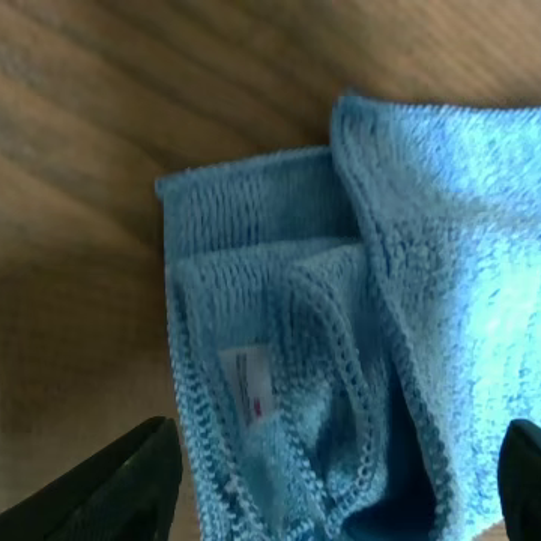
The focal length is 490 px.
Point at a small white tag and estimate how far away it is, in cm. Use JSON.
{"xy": [247, 368], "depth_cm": 10.9}
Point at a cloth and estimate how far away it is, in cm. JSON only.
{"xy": [400, 262], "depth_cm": 11.8}
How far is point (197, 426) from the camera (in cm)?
11.1
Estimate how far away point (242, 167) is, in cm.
12.5
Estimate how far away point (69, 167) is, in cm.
11.1
